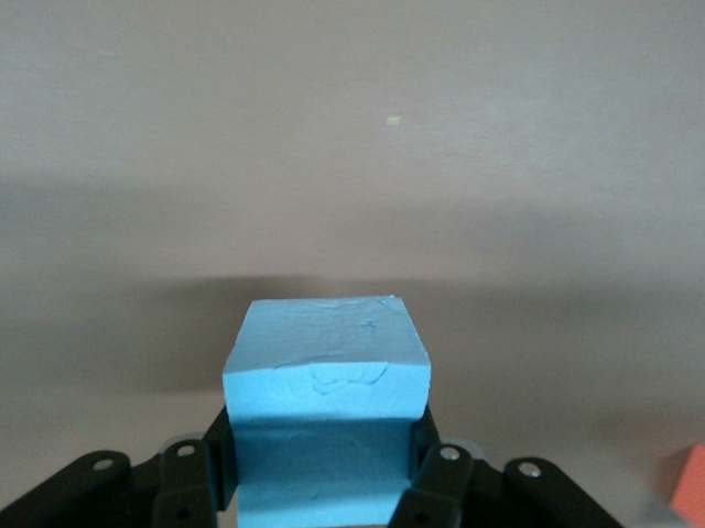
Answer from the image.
Depth-wise, of pixel [163, 426] and the light blue block @ [326, 380], the nearer is the light blue block @ [326, 380].
The depth of pixel [356, 164] is 9.6 in.
The camera is separated from pixel [84, 143] by 8.5 in.
A string stretched from pixel [84, 143] to the light blue block @ [326, 380] would measure 7.3 in.
The z-distance from the camera to pixel [462, 201] is 10.2 in.
The camera is separated from pixel [514, 19] by 9.5 in.
The estimated depth of pixel [427, 472] from the camera is 4.2 in.
